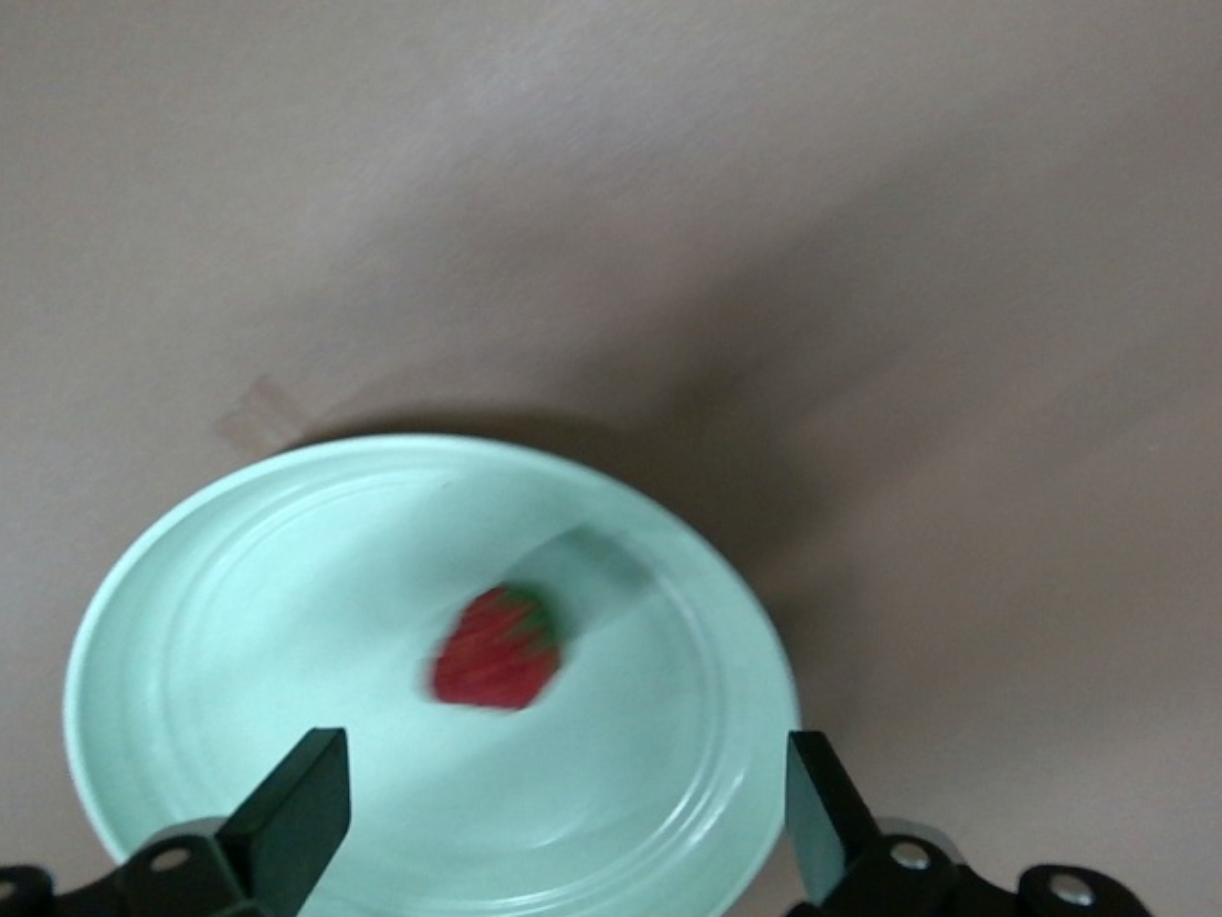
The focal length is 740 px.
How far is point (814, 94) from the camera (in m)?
0.171
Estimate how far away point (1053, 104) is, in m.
0.173
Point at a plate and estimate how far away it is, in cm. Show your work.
Location: (287, 574)
Edges: (67, 676), (791, 676)
Size in the image = 791 - 67 = 724 px
Actual size: about 18.6 cm
Distance from the camera = focal length * actual size / size in the image = 740 * 18.6 / 724 = 19.0 cm
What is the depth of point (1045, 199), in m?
0.181
